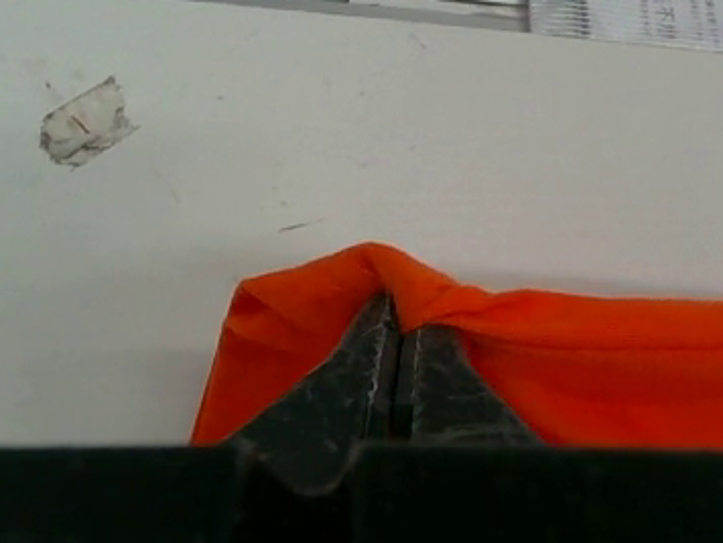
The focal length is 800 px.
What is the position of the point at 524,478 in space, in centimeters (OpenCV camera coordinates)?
(0.7, 0.9, 3.3)

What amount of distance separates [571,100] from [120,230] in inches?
6.14

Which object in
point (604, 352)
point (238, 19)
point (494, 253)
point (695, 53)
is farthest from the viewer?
point (695, 53)

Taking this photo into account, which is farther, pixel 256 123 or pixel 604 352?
pixel 256 123

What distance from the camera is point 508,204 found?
255mm

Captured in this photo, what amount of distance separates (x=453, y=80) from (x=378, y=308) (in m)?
0.15

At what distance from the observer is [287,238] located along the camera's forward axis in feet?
0.79

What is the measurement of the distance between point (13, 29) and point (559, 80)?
181 millimetres

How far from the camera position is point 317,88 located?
0.861 feet

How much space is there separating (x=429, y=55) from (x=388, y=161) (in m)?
0.05

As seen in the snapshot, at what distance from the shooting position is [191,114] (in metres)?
0.25

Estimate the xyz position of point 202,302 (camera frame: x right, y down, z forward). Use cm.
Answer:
(-4.4, 0.8, 23.0)

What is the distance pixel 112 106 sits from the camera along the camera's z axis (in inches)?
9.84

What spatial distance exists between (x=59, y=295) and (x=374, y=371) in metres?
0.15

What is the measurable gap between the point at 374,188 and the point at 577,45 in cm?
10.0

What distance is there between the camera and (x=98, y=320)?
0.738ft

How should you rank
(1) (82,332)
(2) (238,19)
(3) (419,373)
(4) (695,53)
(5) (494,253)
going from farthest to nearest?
1. (4) (695,53)
2. (2) (238,19)
3. (5) (494,253)
4. (1) (82,332)
5. (3) (419,373)

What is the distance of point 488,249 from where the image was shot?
248 mm

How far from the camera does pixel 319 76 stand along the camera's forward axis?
26.4 centimetres

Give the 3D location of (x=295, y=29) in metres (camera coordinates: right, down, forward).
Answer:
(-0.022, -0.082, 0.270)

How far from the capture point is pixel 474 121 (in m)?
0.27

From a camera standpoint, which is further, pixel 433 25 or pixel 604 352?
pixel 433 25

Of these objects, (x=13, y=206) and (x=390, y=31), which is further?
(x=390, y=31)
